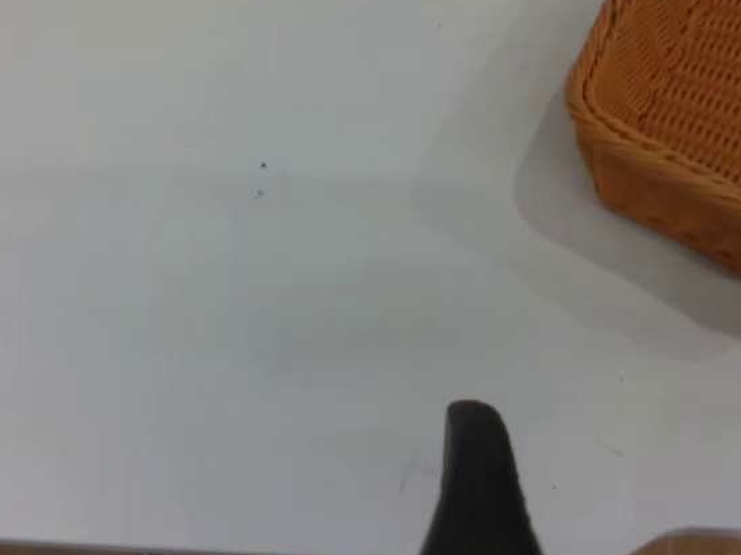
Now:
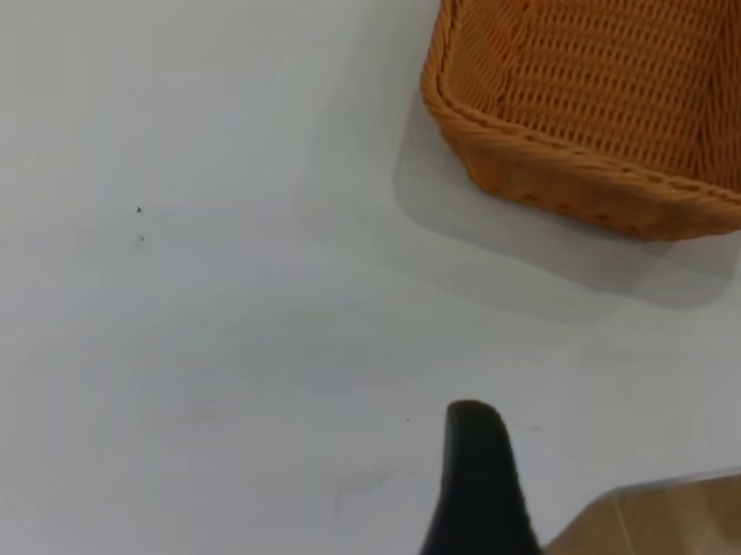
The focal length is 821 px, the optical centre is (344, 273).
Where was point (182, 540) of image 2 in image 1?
[249, 485]
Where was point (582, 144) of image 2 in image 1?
[721, 175]
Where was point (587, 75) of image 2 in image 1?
[735, 109]
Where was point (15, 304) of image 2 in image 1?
[134, 233]
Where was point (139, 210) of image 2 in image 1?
[263, 166]
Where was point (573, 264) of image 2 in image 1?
[686, 296]
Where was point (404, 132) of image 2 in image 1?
[535, 135]
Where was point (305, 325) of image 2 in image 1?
[402, 306]
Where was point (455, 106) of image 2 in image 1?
[597, 114]
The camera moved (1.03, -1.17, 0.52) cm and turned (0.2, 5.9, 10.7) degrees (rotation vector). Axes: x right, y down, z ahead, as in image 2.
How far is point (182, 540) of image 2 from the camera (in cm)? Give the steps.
Match in image 1: (249, 485)
Lens distortion: small
Corrected for the turn = (249, 485) rotated by (-0.2, -5.9, -10.7) degrees = (205, 513)
Shift in y = 513 - 540 = -27 px
Pixels from centre = 513 - 273 = 240 px
Depth = (focal length × move down - pixels from centre × move ahead) / shift = (821 × (-1.17) - 240 × 0.52) / (-27) = (-960.57 - 124.8) / (-27) = -1085.37 / (-27) = 40.2 cm
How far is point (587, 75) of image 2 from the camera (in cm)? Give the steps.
Match in image 1: (735, 109)
Lens distortion: small
Corrected for the turn = (735, 109) rotated by (-0.2, -5.9, -10.7) degrees = (601, 59)
Shift in y = 59 - 75 = -16 px
Pixels from centre = 59 - 273 = -214 px
Depth = (focal length × move down - pixels from centre × move ahead) / shift = (821 × (-1.17) - (-214) × 0.52) / (-16) = (-960.57 - (-111.28)) / (-16) = -849.29 / (-16) = 53.1 cm
